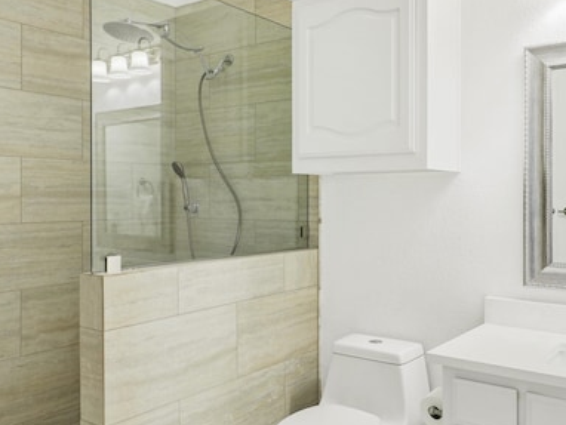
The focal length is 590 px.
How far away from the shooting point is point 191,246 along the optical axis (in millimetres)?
2152

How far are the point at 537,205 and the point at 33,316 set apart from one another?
7.10 ft

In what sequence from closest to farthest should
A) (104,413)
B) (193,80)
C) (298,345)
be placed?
1. (104,413)
2. (193,80)
3. (298,345)

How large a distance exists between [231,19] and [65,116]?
968 millimetres

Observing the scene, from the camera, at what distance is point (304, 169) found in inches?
91.8

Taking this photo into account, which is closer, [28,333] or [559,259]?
[559,259]

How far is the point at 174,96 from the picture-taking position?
2088 mm

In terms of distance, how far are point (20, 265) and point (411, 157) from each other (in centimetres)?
175

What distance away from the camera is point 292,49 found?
2360mm

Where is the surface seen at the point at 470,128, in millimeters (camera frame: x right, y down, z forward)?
(724, -326, 2237)

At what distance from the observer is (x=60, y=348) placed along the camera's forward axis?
2.77m

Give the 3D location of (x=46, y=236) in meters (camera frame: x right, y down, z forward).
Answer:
(-1.08, 0.11, 2.69)

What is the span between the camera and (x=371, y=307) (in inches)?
100

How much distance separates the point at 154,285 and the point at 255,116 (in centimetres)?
86

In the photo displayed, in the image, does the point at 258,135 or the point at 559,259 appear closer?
the point at 559,259

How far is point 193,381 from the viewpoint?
2.13 meters

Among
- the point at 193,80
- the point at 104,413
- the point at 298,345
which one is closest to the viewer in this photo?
the point at 104,413

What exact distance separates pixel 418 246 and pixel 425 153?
0.51 m

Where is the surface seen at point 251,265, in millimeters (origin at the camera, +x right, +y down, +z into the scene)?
(-127, 213, 2355)

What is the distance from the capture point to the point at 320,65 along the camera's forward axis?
225 centimetres

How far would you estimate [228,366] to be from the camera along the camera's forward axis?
227 centimetres

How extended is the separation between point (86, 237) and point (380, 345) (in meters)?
1.50

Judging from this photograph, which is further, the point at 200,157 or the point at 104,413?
the point at 200,157
